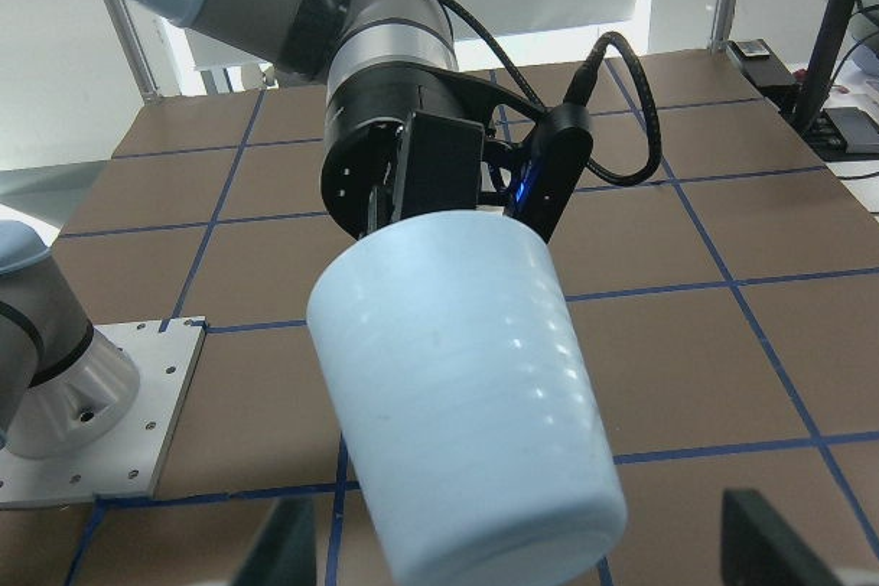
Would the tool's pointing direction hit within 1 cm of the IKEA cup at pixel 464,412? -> nope
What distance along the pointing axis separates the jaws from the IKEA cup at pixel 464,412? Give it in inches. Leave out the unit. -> 0.6
